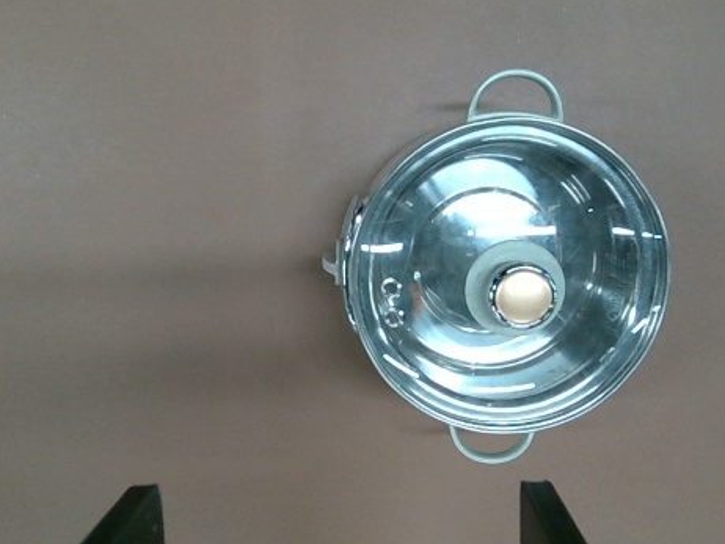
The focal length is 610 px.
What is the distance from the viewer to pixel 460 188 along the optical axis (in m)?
0.538

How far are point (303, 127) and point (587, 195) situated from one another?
261mm

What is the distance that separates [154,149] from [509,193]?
0.332m

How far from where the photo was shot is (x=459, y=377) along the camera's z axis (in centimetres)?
49.4

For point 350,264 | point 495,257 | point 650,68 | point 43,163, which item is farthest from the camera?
point 43,163

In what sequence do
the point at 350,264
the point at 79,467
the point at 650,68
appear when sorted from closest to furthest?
the point at 350,264 → the point at 650,68 → the point at 79,467

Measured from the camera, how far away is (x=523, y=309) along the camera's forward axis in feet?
1.322

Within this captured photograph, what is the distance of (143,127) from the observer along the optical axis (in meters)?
0.575

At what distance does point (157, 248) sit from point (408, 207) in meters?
0.254

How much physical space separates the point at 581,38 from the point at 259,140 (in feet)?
1.016

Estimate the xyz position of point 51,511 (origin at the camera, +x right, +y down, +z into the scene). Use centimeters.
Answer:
(-32.5, 25.1, 64.1)

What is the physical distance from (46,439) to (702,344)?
668mm

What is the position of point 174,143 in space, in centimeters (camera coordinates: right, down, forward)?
(-17.6, -12.1, 57.6)

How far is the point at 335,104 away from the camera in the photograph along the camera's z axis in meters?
0.563

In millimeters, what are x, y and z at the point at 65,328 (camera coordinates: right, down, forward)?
(-295, 56, 610)

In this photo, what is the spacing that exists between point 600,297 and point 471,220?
0.422 ft

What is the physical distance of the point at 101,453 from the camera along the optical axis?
2.062 ft

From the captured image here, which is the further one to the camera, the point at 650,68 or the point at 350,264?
the point at 650,68

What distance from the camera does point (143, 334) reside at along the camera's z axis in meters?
0.607

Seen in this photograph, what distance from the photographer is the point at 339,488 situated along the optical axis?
2.044 feet

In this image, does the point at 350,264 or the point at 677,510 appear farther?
the point at 677,510

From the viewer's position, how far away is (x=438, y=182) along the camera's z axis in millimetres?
524

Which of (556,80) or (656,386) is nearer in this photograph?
(556,80)
